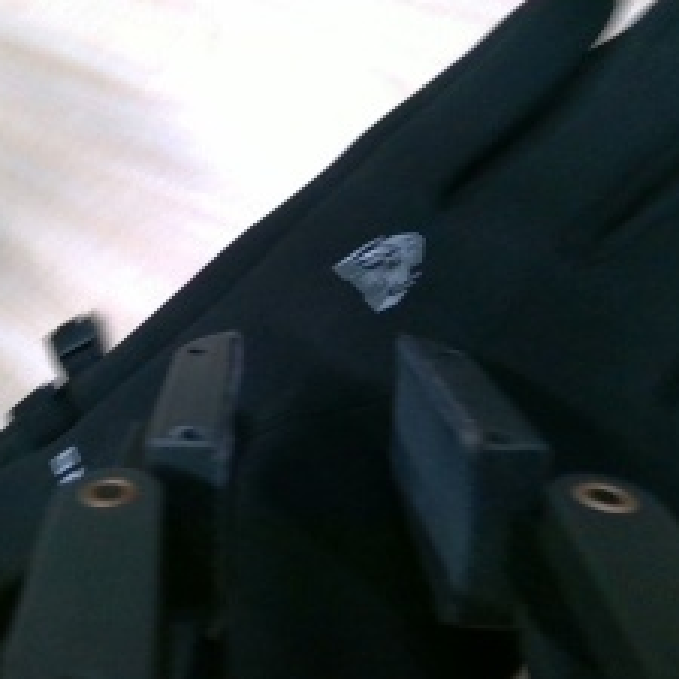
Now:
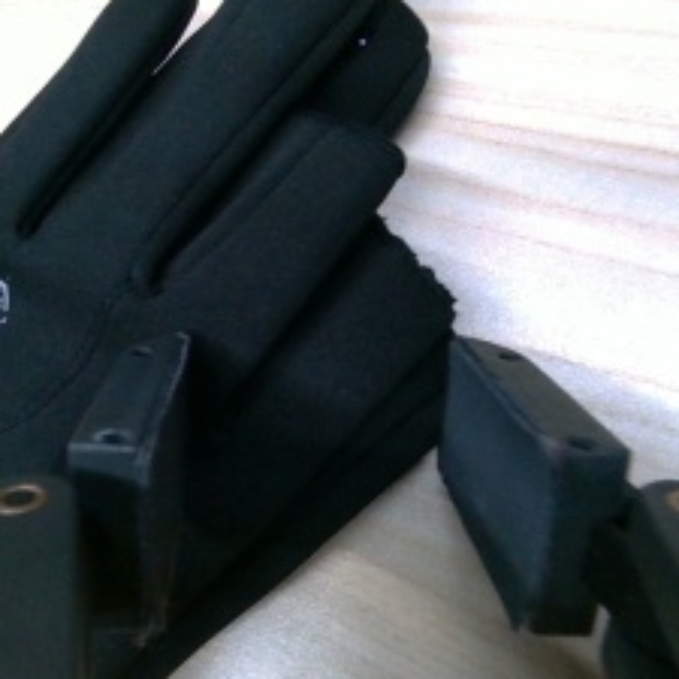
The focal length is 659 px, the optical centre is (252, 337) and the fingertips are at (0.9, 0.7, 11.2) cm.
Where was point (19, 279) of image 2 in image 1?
[436, 237]
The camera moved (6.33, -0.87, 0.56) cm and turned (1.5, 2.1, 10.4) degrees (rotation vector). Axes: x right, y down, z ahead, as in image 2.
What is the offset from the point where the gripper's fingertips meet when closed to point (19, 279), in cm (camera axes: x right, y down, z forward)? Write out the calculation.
Match in image 1: (436, 237)
Lens distortion: small
Corrected for the turn = (436, 237) rotated by (-1.5, -2.1, -10.4) degrees = (390, 226)
Disparity in x = 390 - 19 = 371 px
Pixels from centre = 390 - 252 = 138 px
Depth = (focal length * move right - pixels from centre * move ahead) / disparity = (659 * 6.33 - 138 * 0.56) / 371 = (4171.47 - 77.28) / 371 = 4094.19 / 371 = 11.0 cm
Right of the camera = (x - centre x) * depth / focal length = (19 - 252) * 11.0 / 659 = -3.9 cm
Down from the camera = (y - centre y) * depth / focal length = (279 - 337) * 11.0 / 659 = -1.0 cm
Offset = (right, down, depth) - fingertips = (-3.9, -1.0, 11.0) - (0.9, 0.7, 11.2) = (-4.8, -1.7, -0.2) cm
Would closing now pinch that exact spot? maybe
